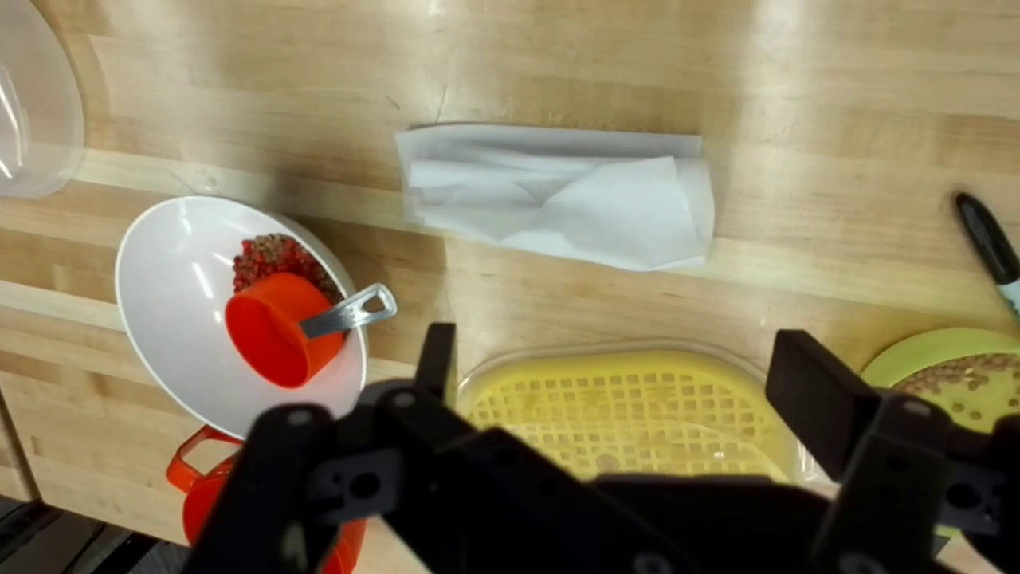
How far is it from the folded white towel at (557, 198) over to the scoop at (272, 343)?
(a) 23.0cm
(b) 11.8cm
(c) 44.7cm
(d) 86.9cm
a
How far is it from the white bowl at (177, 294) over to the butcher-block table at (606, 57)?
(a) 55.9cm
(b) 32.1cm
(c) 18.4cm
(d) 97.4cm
b
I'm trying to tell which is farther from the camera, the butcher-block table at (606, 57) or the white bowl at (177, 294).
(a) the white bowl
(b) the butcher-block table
a
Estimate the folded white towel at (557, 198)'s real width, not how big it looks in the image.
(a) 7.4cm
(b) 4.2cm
a
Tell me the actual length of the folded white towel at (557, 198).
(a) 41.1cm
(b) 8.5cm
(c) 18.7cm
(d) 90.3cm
c
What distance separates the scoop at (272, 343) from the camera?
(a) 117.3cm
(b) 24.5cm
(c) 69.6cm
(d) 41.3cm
d
